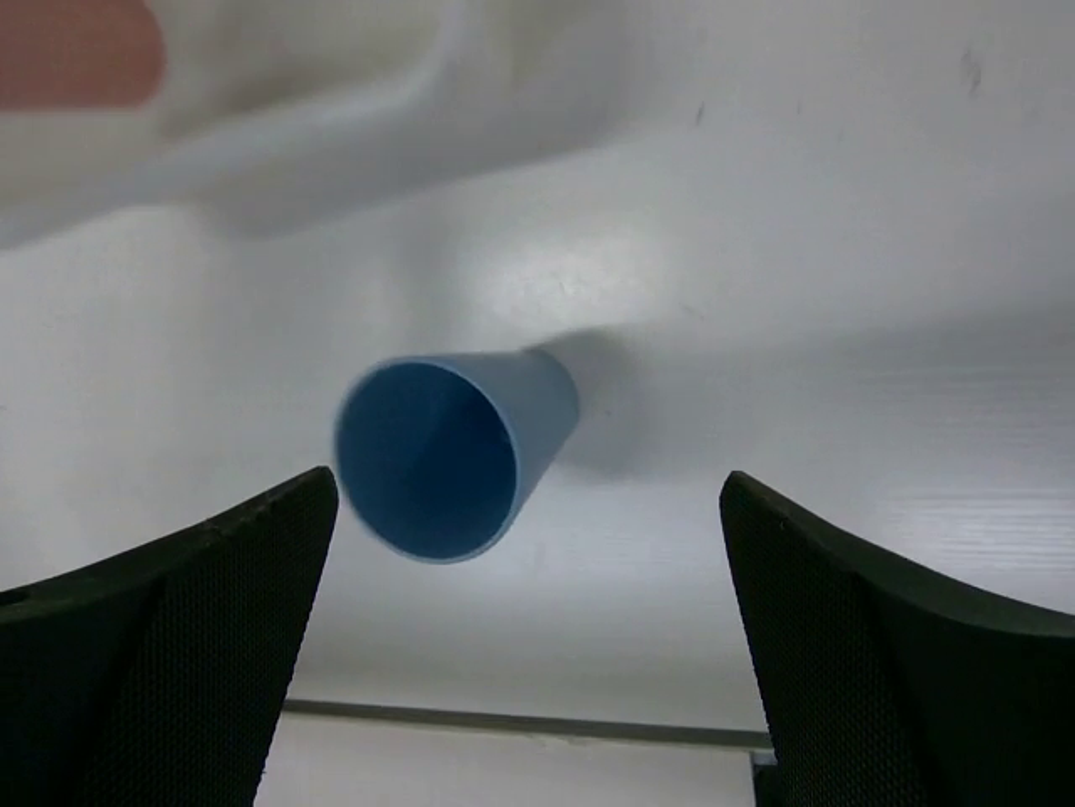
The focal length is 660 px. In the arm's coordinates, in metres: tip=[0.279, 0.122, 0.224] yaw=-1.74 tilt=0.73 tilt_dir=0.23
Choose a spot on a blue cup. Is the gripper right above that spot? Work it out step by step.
Blue cup: at (449, 441)
Spot straight below the gripper: (680, 355)
Gap right in the picture ≈ -0.110 m
Gap up in the picture ≈ -0.043 m
Picture right, in the arm's axes = (cos(yaw), sin(yaw)) = (cos(-1.74), sin(-1.74)) = (-0.168, -0.986)
Picture up, in the arm's axes = (-sin(yaw), cos(yaw)) = (0.986, -0.168)
Move = gap right × picture right + gap up × picture up = -0.110 × (-0.168, -0.986) + (-0.043) × (0.986, -0.168) = (-0.024, 0.116) m
New position = tip + move = (0.279, 0.122) + (-0.024, 0.116) = (0.255, 0.238) m
Distance to move = √((-0.024)² + 0.116²) = 0.118 m
Lined up (within 0.02 m)? 0.118 ≥ 0.02, so no
